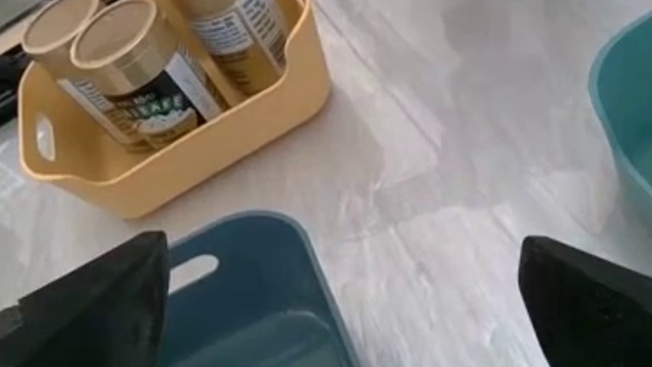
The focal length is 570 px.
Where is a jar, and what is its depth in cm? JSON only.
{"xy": [139, 69], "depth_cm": 32.5}
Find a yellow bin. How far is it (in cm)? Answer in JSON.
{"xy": [72, 157], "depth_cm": 40.2}
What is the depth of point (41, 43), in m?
0.36
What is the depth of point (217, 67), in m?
0.43
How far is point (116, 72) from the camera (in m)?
0.32
